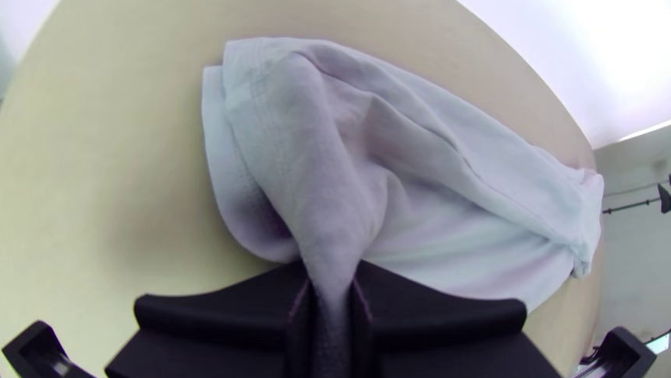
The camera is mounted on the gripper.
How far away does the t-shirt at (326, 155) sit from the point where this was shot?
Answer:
About 0.104 m from the camera.
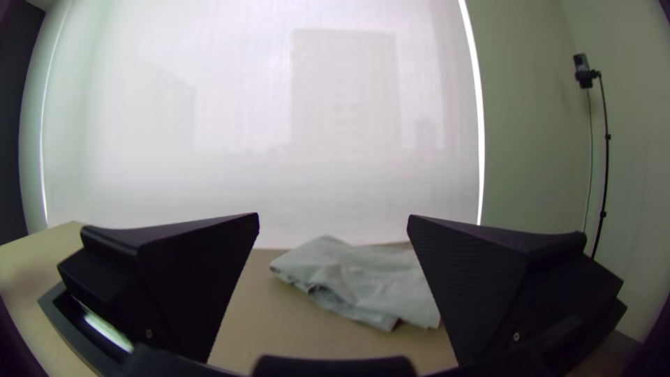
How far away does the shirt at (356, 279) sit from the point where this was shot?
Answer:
About 0.342 m from the camera.
